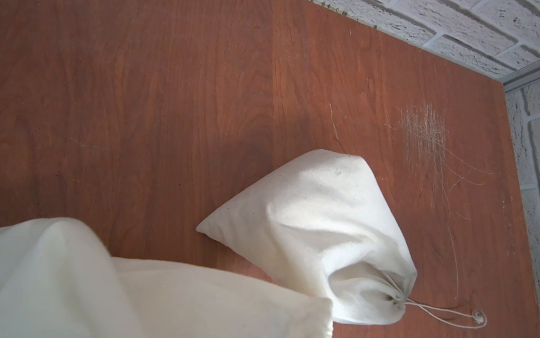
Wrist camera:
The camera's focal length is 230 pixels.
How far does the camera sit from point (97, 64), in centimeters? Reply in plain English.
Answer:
The estimated depth of point (97, 64) from the camera is 24.7 centimeters.
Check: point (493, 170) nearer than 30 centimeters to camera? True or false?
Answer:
false
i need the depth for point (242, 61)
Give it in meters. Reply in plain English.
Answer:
From the viewpoint of this photo, point (242, 61) is 0.313 meters away.
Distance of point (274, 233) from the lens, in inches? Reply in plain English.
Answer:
Relative to the camera, point (274, 233) sits at a depth of 7.5 inches.
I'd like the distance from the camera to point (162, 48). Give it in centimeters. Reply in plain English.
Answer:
Looking through the camera, point (162, 48) is about 27.7 centimeters away.
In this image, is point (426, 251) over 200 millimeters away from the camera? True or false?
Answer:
true
